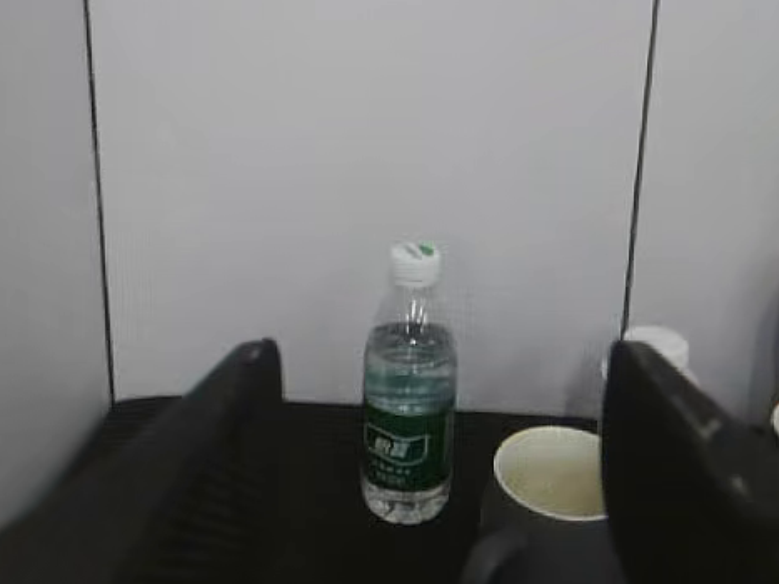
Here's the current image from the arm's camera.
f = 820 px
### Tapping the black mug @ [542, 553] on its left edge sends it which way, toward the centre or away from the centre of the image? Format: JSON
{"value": "away from the centre"}

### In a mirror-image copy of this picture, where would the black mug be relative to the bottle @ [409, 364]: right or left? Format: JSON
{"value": "left"}

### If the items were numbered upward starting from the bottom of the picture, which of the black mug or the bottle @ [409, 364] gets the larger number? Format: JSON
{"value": "the bottle"}

